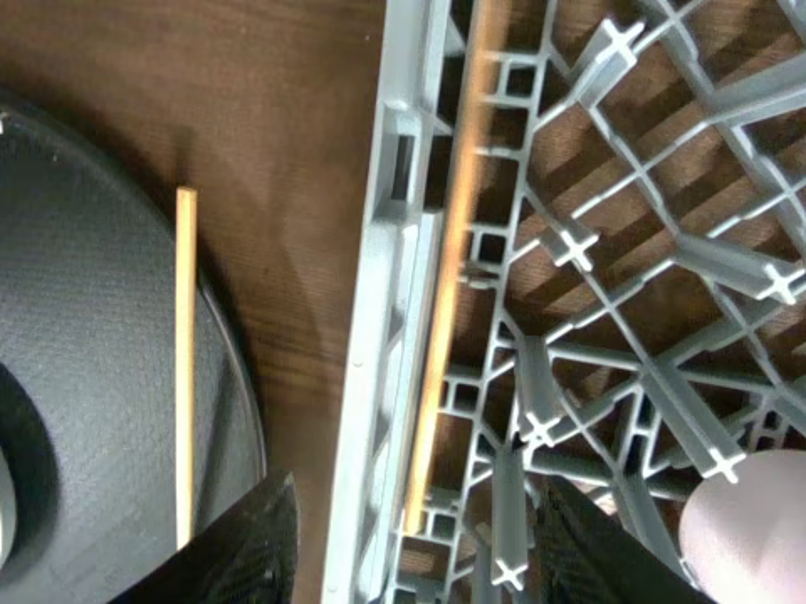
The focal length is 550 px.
So in this shot, is the chopstick at pixel (185, 193) right or left of the round black tray at pixel (27, 249)?
right
Does a forward translation of 300 mm carry the gripper's fingertips past the point level with the chopstick at pixel (185, 193)?
yes
Would the fingertips go beyond being level with the round black tray at pixel (27, 249) if the gripper moved 80 mm the way it points?
no
